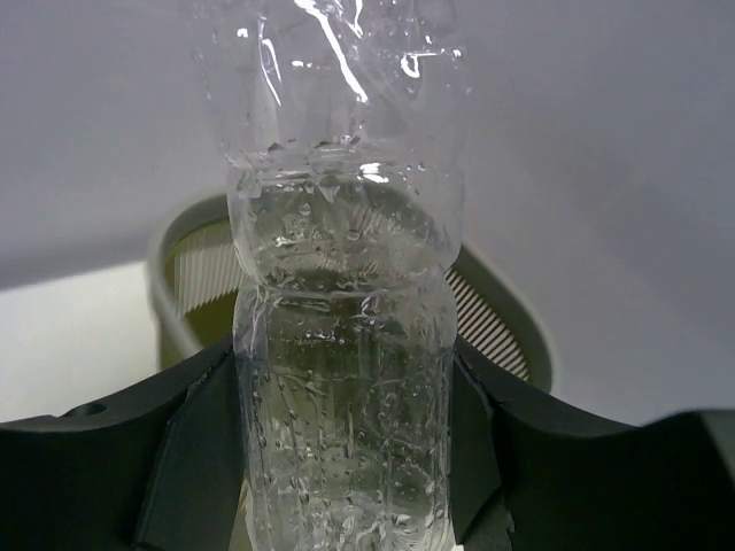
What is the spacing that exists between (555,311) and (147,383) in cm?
52.2

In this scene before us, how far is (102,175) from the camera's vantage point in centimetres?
52.7

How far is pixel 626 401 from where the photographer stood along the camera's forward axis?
500 millimetres

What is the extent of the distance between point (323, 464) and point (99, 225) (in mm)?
590

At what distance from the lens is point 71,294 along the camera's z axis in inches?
21.47

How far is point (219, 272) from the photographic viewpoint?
359mm

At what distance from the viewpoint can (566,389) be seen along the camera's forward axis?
55.5 centimetres

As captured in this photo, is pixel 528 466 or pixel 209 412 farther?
pixel 209 412

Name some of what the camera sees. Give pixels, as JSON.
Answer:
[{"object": "bottle", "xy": [345, 344]}]

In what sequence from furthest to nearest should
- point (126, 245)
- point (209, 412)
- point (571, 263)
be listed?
point (126, 245) → point (571, 263) → point (209, 412)

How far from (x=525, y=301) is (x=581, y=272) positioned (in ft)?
0.61

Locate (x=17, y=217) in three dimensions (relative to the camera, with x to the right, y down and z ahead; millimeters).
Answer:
(-395, -73, 502)

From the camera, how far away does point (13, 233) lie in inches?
20.14

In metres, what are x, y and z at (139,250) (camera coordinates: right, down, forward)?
(-0.320, -0.044, 0.627)

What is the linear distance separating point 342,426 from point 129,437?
5.1cm

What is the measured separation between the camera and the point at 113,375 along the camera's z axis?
1.641ft

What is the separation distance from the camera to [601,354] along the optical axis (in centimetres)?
50.9

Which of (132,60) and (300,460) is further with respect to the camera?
(132,60)
